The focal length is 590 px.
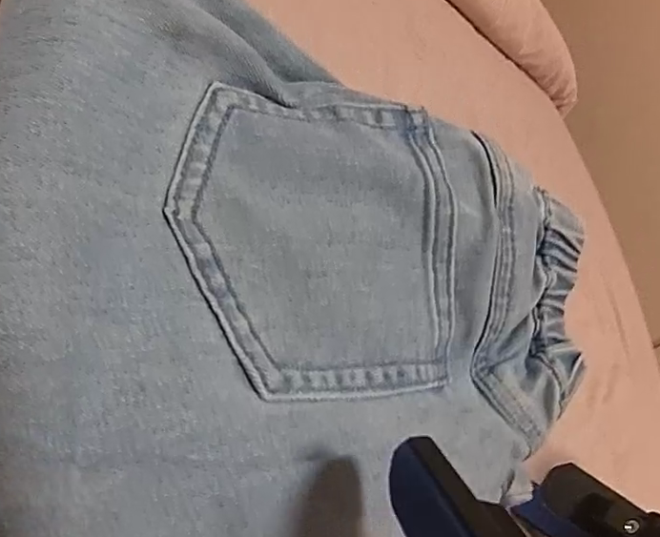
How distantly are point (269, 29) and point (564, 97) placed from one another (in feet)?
2.52

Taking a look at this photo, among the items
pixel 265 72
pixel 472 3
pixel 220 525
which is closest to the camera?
pixel 220 525

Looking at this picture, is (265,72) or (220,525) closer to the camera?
(220,525)

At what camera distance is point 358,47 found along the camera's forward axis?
34.1cm

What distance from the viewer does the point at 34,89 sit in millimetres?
116

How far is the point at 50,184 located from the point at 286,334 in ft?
0.23

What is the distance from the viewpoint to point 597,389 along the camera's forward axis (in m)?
0.42

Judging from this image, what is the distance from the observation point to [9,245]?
0.338ft

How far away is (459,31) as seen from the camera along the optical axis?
1.891ft

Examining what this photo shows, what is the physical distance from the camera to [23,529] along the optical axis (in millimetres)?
83

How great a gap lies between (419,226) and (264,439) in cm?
9.4

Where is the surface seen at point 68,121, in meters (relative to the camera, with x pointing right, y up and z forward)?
(-0.057, 0.034, 0.120)

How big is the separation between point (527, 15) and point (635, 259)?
0.60 meters

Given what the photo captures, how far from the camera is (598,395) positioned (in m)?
0.42

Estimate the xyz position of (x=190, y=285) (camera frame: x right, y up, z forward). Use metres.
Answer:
(-0.033, -0.004, 0.135)

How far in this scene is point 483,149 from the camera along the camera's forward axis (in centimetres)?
21.5

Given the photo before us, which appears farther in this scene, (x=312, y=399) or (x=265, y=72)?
(x=265, y=72)

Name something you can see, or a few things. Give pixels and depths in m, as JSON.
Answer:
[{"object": "back pocket", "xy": [319, 244], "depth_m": 0.170}]
